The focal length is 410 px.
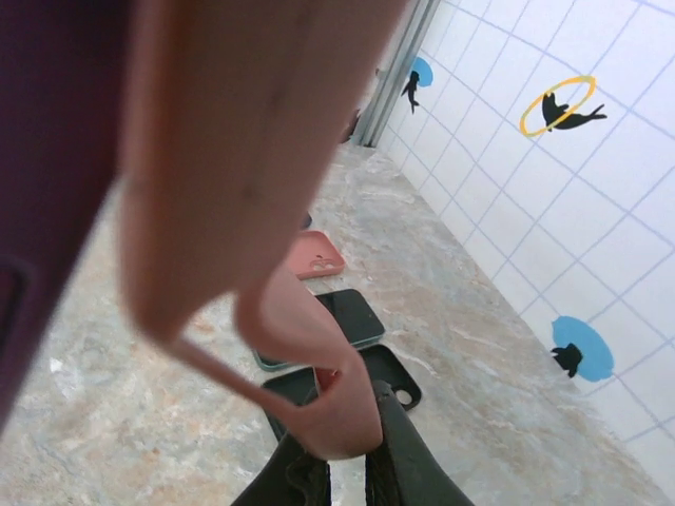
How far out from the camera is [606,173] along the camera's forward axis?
49.1 centimetres

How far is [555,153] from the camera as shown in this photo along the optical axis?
54.6cm

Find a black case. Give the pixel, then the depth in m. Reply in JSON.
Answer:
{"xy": [392, 369], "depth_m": 0.419}

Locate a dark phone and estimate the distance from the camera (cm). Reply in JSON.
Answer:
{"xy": [353, 314], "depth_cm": 45.2}

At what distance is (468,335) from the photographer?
1.668 feet

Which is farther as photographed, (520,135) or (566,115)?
(520,135)

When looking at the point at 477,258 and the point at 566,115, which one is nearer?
the point at 566,115

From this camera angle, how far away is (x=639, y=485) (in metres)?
0.425

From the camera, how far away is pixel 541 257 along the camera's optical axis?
565mm

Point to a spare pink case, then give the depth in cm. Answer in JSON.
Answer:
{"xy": [316, 254], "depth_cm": 51.3}

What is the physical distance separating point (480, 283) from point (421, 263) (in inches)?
3.78

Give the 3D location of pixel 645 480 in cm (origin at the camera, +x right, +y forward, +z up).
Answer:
(32.3, 43.4, -24.1)

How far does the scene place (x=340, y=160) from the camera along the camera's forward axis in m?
0.743

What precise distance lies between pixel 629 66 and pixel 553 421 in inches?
16.14

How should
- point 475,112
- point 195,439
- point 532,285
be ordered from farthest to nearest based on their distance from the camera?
point 475,112 → point 532,285 → point 195,439

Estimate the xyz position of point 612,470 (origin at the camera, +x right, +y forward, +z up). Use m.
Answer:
(0.283, 0.427, -0.227)

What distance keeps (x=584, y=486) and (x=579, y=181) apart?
347 mm

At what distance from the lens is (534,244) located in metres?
0.576

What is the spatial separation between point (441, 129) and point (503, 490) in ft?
1.830

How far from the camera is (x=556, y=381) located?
50.1 centimetres

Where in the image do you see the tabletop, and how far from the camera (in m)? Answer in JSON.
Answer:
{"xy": [506, 347], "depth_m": 0.516}
